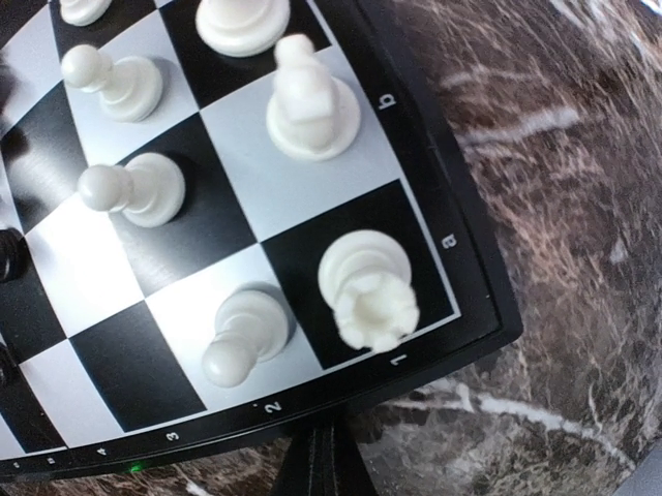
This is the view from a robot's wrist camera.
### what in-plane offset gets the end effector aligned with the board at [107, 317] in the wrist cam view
Left by 5.4 centimeters; up by 3.9 centimeters.

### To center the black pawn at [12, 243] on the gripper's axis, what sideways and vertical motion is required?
Left by 8.5 centimeters; up by 5.8 centimeters.

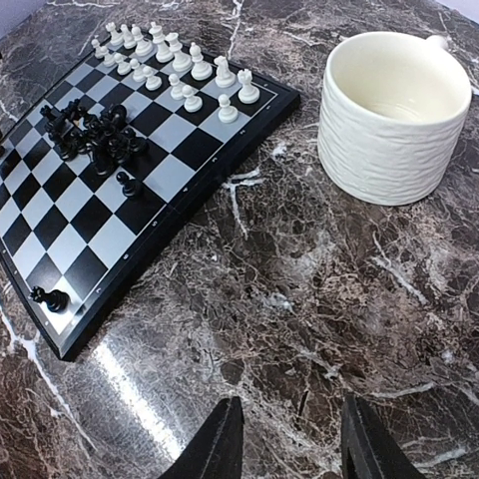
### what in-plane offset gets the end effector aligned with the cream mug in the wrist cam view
Right by 7.7 centimeters; up by 8.7 centimeters.

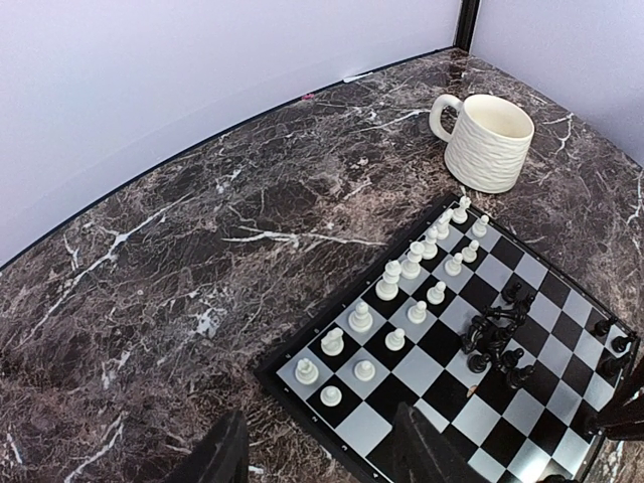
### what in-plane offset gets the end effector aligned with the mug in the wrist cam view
Right by 18.4 centimeters; up by 5.4 centimeters.

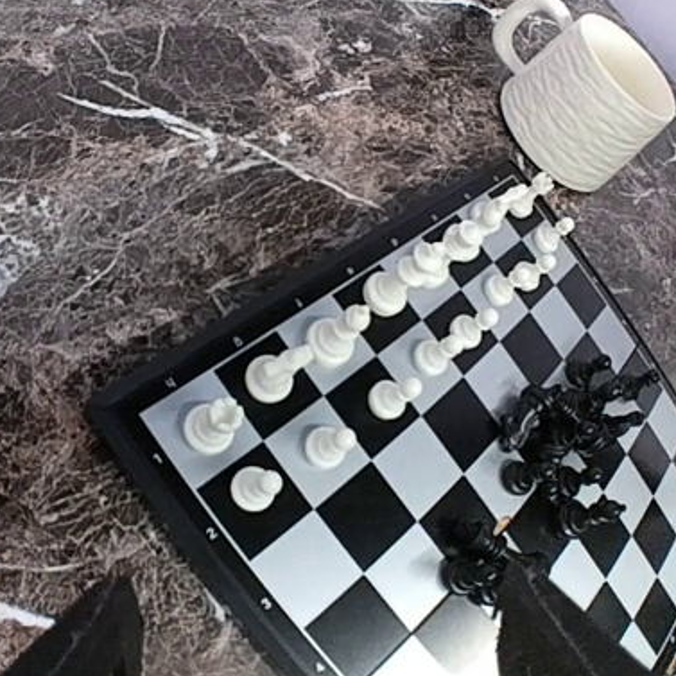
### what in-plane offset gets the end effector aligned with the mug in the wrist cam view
Right by 17.0 centimeters; up by 5.1 centimeters.

